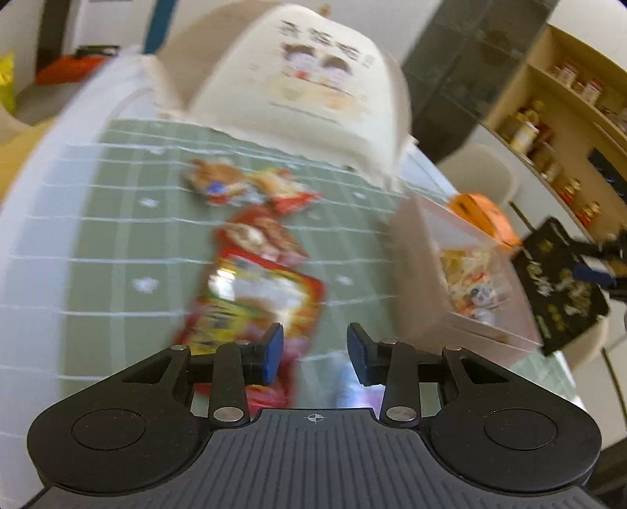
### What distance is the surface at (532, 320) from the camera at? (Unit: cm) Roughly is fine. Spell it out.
Thirty-one centimetres.

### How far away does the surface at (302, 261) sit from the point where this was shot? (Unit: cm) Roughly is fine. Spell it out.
Twenty-nine centimetres.

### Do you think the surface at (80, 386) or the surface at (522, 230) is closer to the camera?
The surface at (80, 386).

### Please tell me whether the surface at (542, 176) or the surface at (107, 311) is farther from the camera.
The surface at (542, 176).

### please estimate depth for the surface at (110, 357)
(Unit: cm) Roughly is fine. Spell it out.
Sixteen centimetres.

